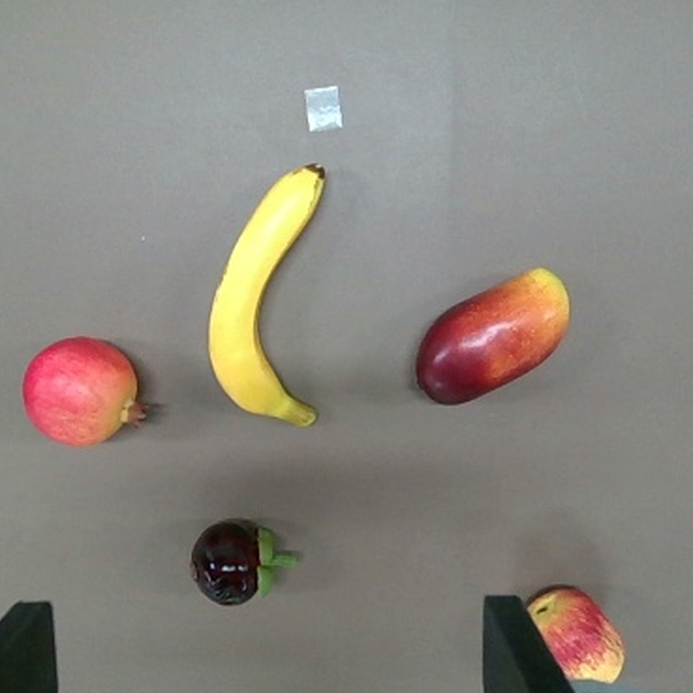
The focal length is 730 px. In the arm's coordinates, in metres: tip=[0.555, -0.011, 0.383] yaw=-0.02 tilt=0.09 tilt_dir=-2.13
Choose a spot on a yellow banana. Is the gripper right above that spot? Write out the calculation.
Yellow banana: pixel (245, 370)
Going straight down, the gripper lands at: (330, 336)
Offset right in the image ≈ -0.060 m
Offset up in the image ≈ -0.018 m
Image right, in the arm's axes = (cos(yaw), sin(yaw)) = (cos(-0.02), sin(-0.02)) = (1.000, -0.020)
Image up, in the arm's axes = (-sin(yaw), cos(yaw)) = (0.020, 1.000)
Move = offset right × image right + offset up × image up = -0.060 × (1.000, -0.020) + (-0.018) × (0.020, 1.000) = (-0.060, -0.017) m
Goal = tip + move = (0.555, -0.011) + (-0.060, -0.017) = (0.495, -0.028) m
Length of the move = √((-0.060)² + (-0.017)²) = 0.062 m
Lined up (within 0.02 m)? 0.062 ≥ 0.02, so no
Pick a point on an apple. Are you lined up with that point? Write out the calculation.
Apple: pixel (583, 641)
Going straight down, the gripper lands at: (330, 336)
Offset right in the image ≈ 0.179 m
Offset up in the image ≈ -0.211 m
Image right, in the arm's axes = (cos(yaw), sin(yaw)) = (cos(-0.02), sin(-0.02)) = (1.000, -0.020)
Image up, in the arm's axes = (-sin(yaw), cos(yaw)) = (0.020, 1.000)
Move = offset right × image right + offset up × image up = 0.179 × (1.000, -0.020) + (-0.211) × (0.020, 1.000) = (0.175, -0.215) m
Goal = tip + move = (0.555, -0.011) + (0.175, -0.215) = (0.730, -0.226) m
Length of the move = √(0.175² + (-0.215)²) = 0.277 m
Lined up (within 0.02 m)? 0.277 ≥ 0.02, so no
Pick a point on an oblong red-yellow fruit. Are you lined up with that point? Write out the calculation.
Oblong red-yellow fruit: pixel (498, 333)
Going straight down, the gripper lands at: (330, 336)
Offset right in the image ≈ 0.116 m
Offset up in the image ≈ 0.010 m
Image right, in the arm's axes = (cos(yaw), sin(yaw)) = (cos(-0.02), sin(-0.02)) = (1.000, -0.020)
Image up, in the arm's axes = (-sin(yaw), cos(yaw)) = (0.020, 1.000)
Move = offset right × image right + offset up × image up = 0.116 × (1.000, -0.020) + 0.010 × (0.020, 1.000) = (0.116, 0.008) m
Goal = tip + move = (0.555, -0.011) + (0.116, 0.008) = (0.671, -0.003) m
Length of the move = √(0.116² + 0.008²) = 0.116 m
Lined up (within 0.02 m)? 0.116 ≥ 0.02, so no
